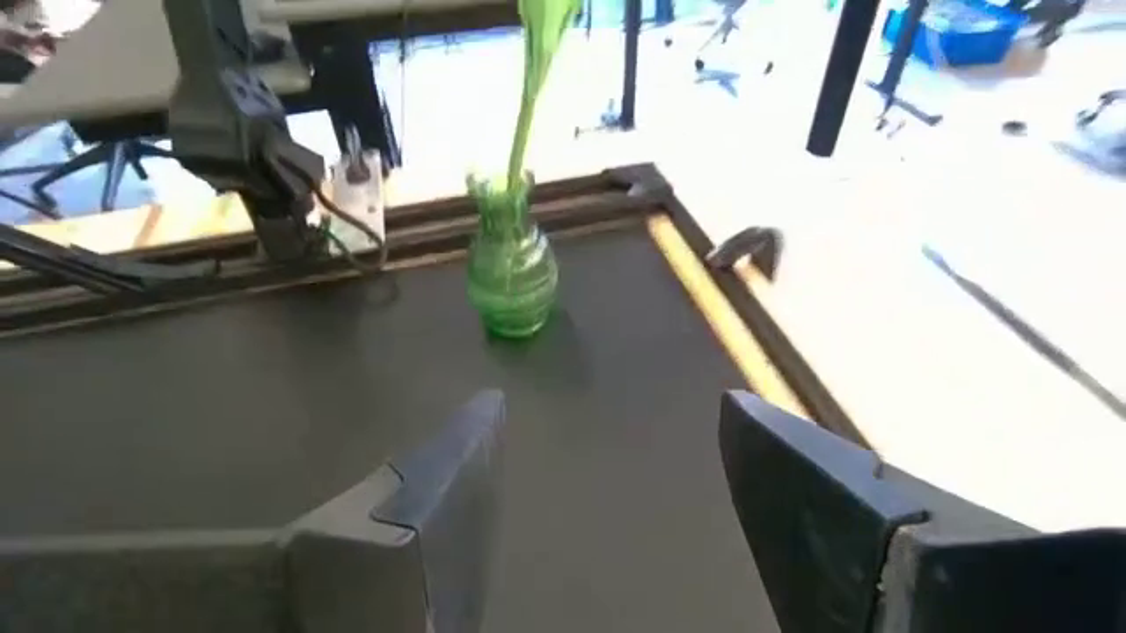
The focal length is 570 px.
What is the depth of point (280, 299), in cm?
51.3
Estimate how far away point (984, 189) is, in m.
2.441
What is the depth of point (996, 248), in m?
2.136
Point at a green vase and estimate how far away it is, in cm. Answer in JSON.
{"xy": [514, 271], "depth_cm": 43.0}
